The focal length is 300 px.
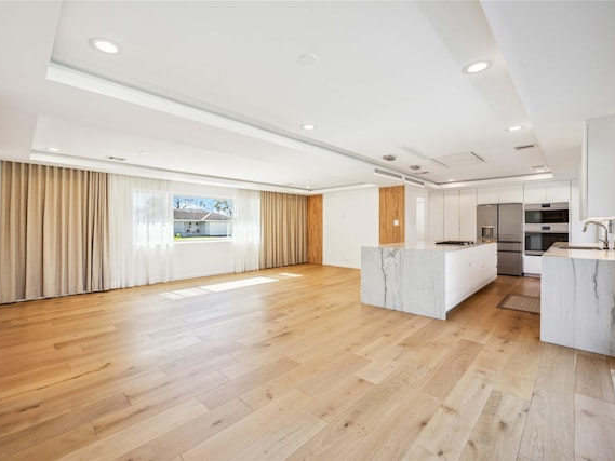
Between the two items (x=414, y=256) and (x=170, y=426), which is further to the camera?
(x=414, y=256)

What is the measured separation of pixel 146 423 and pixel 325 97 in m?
2.69

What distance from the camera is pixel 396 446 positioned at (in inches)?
62.4

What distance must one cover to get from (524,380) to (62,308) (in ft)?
17.9

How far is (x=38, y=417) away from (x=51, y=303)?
3.42 m

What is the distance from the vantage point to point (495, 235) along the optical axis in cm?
707

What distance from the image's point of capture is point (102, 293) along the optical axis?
5124mm

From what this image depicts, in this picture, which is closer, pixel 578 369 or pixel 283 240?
pixel 578 369

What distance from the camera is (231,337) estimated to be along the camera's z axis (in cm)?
307

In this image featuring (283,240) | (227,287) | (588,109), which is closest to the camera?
(588,109)

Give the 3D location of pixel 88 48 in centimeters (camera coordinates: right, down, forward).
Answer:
(-137, -114, 180)

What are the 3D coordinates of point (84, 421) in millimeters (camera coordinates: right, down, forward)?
(-1332, 1142, 1729)

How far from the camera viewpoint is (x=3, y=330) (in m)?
3.22

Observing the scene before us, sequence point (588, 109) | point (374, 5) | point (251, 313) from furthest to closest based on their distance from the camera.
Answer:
point (251, 313) → point (588, 109) → point (374, 5)

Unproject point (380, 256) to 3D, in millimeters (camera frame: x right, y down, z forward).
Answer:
(1024, 363, 4244)

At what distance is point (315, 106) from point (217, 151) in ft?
5.96

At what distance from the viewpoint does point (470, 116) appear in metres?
3.05

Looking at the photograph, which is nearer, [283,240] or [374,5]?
[374,5]

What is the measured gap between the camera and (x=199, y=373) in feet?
7.63

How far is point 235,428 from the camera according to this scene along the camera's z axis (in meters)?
1.70

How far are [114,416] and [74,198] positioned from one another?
15.1 ft

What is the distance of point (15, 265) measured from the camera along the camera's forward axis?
14.5 feet

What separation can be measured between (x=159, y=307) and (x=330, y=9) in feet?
13.6
